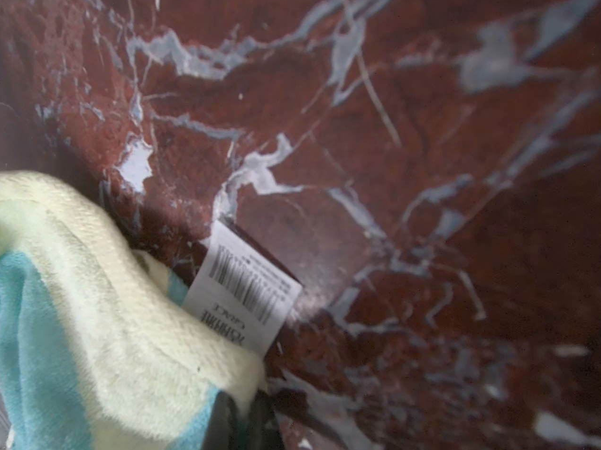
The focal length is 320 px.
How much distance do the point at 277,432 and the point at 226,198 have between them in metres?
0.056

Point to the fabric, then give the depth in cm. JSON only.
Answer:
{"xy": [99, 320], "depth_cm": 10.4}

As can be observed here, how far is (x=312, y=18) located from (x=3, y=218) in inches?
5.30

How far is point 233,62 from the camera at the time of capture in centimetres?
7.4

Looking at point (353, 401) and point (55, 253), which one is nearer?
point (353, 401)

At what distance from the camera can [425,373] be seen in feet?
0.245

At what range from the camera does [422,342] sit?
0.239ft

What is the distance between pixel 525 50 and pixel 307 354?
7.3cm

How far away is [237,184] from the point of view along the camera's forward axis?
0.275 feet

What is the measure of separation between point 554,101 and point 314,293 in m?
0.054

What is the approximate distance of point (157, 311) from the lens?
0.096 metres

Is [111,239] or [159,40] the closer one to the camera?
[159,40]

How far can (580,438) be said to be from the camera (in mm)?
65

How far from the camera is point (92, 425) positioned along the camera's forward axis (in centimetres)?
10.4

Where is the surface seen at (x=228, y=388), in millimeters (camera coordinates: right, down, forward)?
(-21, 43, 88)

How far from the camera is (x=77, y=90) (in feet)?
0.349

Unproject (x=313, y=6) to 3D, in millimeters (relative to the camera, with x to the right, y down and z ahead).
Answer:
(2, -40, 63)

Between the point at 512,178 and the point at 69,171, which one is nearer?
the point at 512,178
